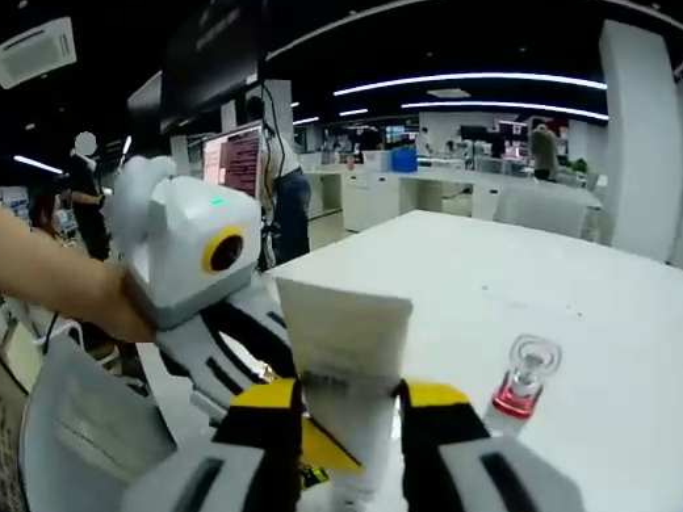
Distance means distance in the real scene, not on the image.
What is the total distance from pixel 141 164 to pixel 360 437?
0.171 metres

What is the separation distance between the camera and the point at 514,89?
384.0cm

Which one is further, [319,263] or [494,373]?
[319,263]

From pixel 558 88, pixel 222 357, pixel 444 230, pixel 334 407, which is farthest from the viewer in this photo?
pixel 558 88

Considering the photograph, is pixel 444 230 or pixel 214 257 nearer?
pixel 214 257

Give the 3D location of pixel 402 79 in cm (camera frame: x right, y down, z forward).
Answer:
(107.9, -322.0, 417.6)

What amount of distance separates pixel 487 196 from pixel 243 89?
6.978 feet

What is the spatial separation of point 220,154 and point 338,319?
0.750 m

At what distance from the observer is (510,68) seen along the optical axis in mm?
3007

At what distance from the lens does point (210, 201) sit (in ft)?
0.392

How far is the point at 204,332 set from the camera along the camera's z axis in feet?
0.451

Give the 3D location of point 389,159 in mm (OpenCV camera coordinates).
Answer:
(530, -1083, 2921)

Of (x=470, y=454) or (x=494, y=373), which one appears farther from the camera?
(x=494, y=373)

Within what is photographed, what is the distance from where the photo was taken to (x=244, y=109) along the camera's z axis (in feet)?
2.100

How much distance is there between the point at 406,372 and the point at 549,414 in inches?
8.35

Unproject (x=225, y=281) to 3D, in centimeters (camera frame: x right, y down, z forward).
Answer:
(-6.4, 1.4, 14.3)

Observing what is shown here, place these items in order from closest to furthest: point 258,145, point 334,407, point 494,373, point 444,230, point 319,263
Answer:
1. point 334,407
2. point 494,373
3. point 258,145
4. point 319,263
5. point 444,230

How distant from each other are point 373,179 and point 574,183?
9.433 feet

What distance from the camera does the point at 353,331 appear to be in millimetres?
96

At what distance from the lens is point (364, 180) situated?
2.932m

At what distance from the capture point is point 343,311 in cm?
9.4

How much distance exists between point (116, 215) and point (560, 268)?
83.8 centimetres

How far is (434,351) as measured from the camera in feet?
1.252
